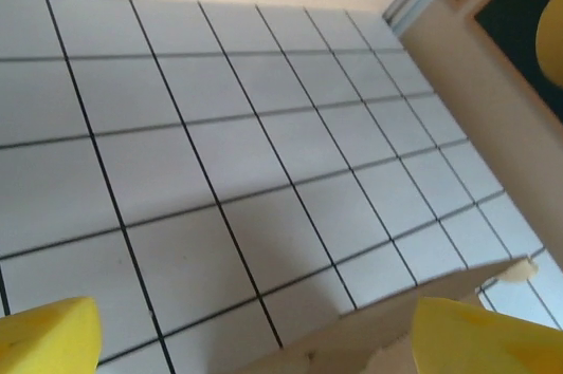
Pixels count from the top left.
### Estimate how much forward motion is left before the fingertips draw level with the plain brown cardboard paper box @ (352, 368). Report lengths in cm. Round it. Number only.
6

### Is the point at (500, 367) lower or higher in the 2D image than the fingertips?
lower

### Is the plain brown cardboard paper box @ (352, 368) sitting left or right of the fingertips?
right

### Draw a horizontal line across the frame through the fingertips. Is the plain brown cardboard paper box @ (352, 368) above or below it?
below

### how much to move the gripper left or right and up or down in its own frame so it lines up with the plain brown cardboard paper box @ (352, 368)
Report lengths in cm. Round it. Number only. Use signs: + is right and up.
[5, -10]

